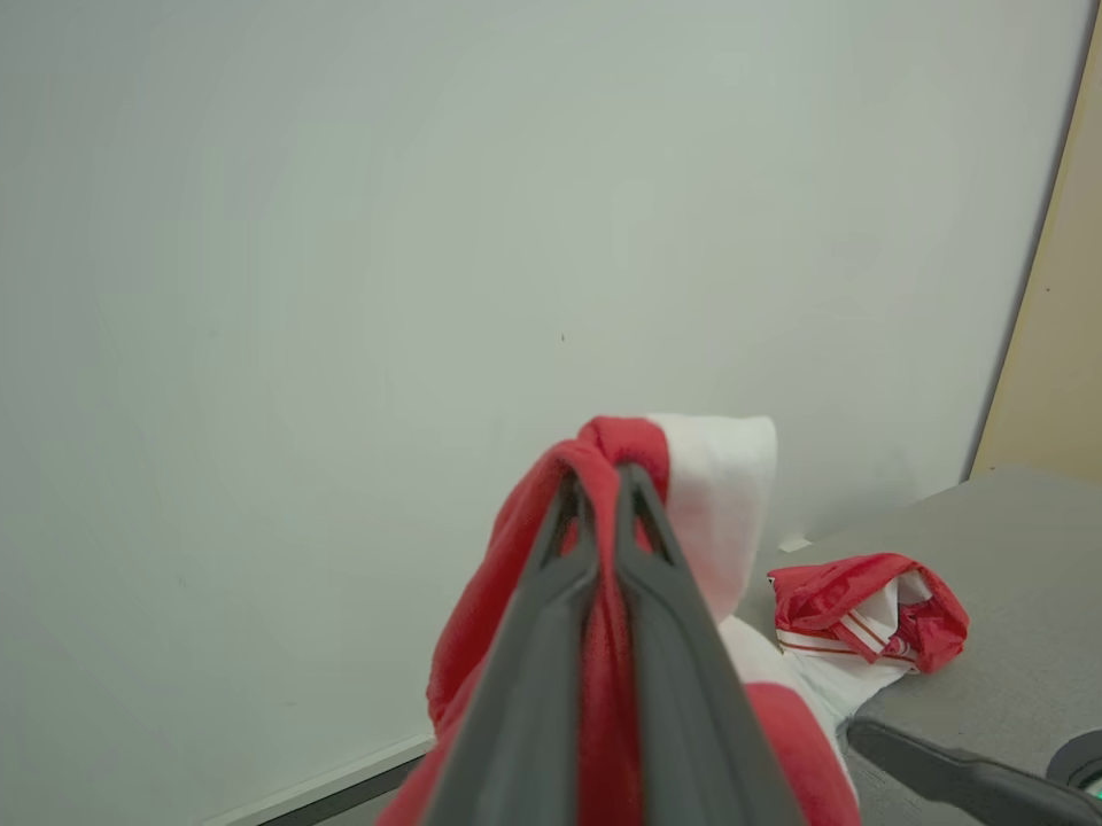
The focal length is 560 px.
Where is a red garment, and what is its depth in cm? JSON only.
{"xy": [823, 592], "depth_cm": 53.0}
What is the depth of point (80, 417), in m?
0.437
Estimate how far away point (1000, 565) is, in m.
0.704
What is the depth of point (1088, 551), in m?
0.731
